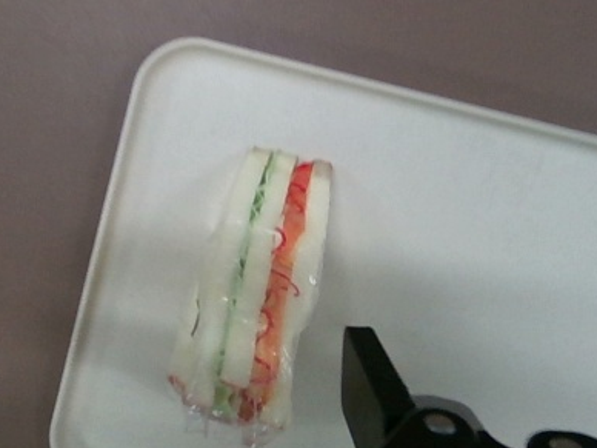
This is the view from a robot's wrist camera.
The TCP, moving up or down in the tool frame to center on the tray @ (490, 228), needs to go 0.9 in down.
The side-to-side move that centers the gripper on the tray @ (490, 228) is 6.6 in to the right.
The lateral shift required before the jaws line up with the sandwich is 1.2 in to the right.
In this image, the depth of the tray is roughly 13.1 in.
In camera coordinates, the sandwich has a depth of 10.3 in.
